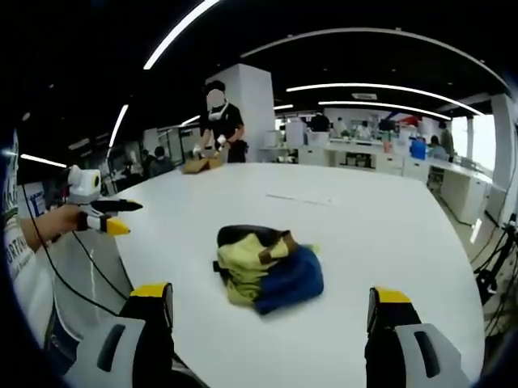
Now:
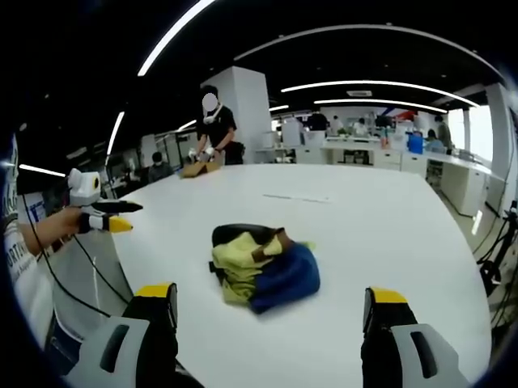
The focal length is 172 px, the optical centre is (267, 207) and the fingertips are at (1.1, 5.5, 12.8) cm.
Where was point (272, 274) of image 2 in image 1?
[277, 276]
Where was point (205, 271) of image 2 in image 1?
[208, 270]
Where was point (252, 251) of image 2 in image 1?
[258, 253]
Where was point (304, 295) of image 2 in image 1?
[308, 297]
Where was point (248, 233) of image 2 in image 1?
[254, 234]
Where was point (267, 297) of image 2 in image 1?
[272, 299]
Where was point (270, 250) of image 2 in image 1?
[276, 253]
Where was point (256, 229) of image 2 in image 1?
[262, 231]
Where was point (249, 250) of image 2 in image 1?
[255, 252]
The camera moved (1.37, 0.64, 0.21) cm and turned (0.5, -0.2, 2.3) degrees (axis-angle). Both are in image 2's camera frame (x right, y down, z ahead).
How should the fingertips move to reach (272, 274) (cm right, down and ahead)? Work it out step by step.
In image 1: (277, 276)
Lens distortion: small
Without the rotation = (277, 276) rotated by (-0.5, 0.2, -2.3) degrees = (280, 277)
Disparity in x = 280 − 272 = 8 px, too small to triangulate
Estimated depth ≈ 24.9 cm
Right of the camera ≈ 0.7 cm
Down from the camera ≈ 10.2 cm
Offset = (right, down, depth) − fingertips = (0.7, 10.2, 24.9) − (1.1, 5.5, 12.8) = (-0.4, 4.7, 12.1) cm
If I closed now, would that point be between the fingertips? no
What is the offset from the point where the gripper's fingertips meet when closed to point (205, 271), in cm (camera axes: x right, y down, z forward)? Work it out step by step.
In image 1: (208, 270)
Lens distortion: small
Without the rotation = (208, 270) rotated by (-0.5, 0.2, -2.3) degrees = (211, 274)
Disparity in x = 211 − 205 = 6 px, too small to triangulate
Estimated depth ≈ 32.5 cm
Right of the camera ≈ -13.0 cm
Down from the camera ≈ 13.2 cm
Offset = (right, down, depth) − fingertips = (-13.0, 13.2, 32.5) − (1.1, 5.5, 12.8) = (-14.1, 7.7, 19.7) cm
If I closed now, would that point be between the fingertips? no
